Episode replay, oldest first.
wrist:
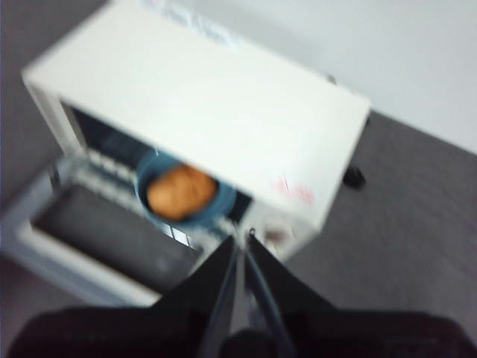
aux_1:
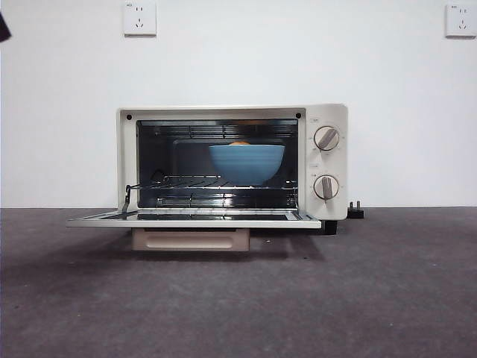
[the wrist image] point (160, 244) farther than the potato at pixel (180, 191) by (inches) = 4.2
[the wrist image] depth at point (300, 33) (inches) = 24.5
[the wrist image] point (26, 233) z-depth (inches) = 18.5
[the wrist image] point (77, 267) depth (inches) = 16.7
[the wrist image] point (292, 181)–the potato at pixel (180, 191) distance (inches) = 5.2
